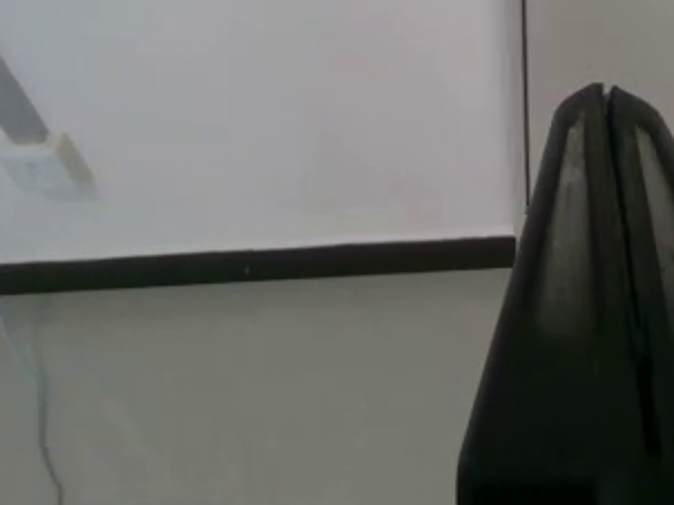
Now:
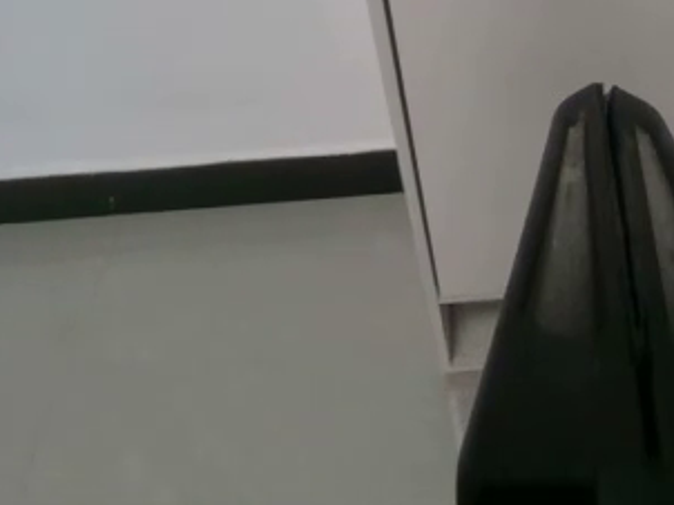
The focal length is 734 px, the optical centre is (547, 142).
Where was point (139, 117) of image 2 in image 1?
[288, 211]
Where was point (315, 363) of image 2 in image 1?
[427, 417]
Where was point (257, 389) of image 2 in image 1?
[382, 438]
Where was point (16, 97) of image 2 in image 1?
[195, 195]
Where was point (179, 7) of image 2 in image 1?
[334, 136]
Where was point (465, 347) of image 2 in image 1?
hidden
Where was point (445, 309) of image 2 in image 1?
hidden
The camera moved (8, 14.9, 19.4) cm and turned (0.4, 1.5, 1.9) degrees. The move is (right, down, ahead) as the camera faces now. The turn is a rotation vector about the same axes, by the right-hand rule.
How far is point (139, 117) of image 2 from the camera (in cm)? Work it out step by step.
In image 1: (288, 211)
Lens distortion: small
With the camera's turn undone = (288, 211) rotated by (-0.4, -1.5, -1.9) degrees = (269, 226)
Disparity in x = 269 − 139 = 130 px
Pixels from centre = 269 − 547 = -278 px
Depth = (focal length × move right − pixels from centre × move ahead) / disparity = (734 × 8 − (-278) × 19.4) / 130 = (5872 − (-5393.2)) / 130 = 11265.2 / 130 = 86.7 cm
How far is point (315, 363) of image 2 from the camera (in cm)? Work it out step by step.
In image 1: (427, 417)
Lens distortion: small
With the camera's turn undone = (427, 417) rotated by (-0.4, -1.5, -1.9) degrees = (416, 428)
Disparity in x = 416 − 315 = 101 px
Pixels from centre = 416 − 547 = -131 px
Depth = (focal length × move right − pixels from centre × move ahead) / disparity = (734 × 8 − (-131) × 19.4) / 101 = (5872 − (-2541.4)) / 101 = 8413.4 / 101 = 83.3 cm
